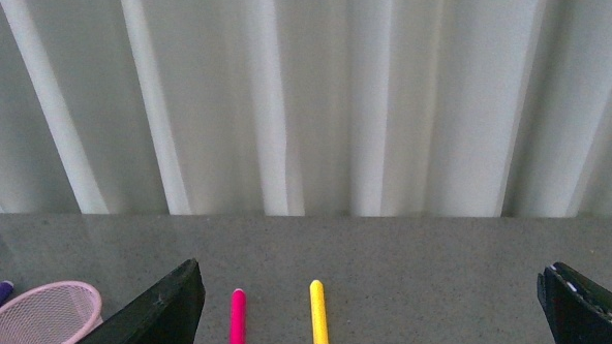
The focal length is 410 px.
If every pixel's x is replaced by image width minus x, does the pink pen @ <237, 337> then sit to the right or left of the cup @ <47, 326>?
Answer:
left
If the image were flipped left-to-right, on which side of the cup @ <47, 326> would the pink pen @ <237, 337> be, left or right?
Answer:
left
